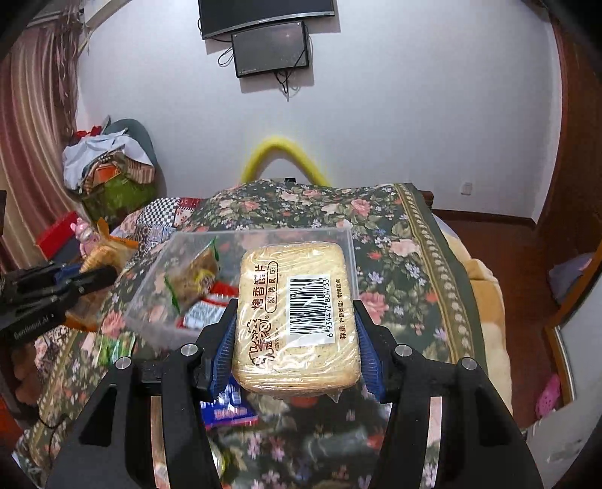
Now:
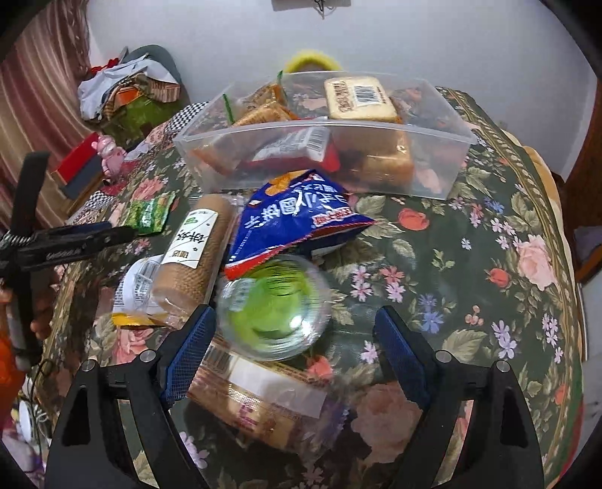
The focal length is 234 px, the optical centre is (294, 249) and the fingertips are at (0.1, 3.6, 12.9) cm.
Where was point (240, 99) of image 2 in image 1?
[180, 269]
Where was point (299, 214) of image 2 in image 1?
[207, 407]
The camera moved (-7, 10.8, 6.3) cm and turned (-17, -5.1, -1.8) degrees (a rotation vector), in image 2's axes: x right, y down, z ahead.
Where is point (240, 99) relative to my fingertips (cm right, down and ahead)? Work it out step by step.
Same point in image 1: (180, 269)
Lens distortion: too large to triangulate
Depth by eye ≈ 21.6 cm
Right of the camera ≈ -6.0 cm
Down from the camera ≈ -16.7 cm
From the fingertips = (right, down, depth) - fingertips = (-6.0, -16.7, 21.6) - (0.1, 3.6, 12.9) = (-6.1, -20.3, 8.7) cm
Between the fingers? no
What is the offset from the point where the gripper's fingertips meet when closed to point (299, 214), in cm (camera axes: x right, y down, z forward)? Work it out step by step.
Same point in image 1: (207, 407)
Lens distortion: too large to triangulate
Depth by eye ≈ 14.0 cm
Right of the camera = (x - centre x) * depth / focal length = (299 - 294) * 14.0 / 234 = 0.3 cm
Down from the camera = (y - centre y) * depth / focal length = (214 - 249) * 14.0 / 234 = -2.1 cm
From the fingertips = (right, down, depth) - fingertips = (0.3, -2.1, 14.0) - (0.1, 3.6, 12.9) = (0.2, -5.7, 1.1) cm
Between the fingers? no
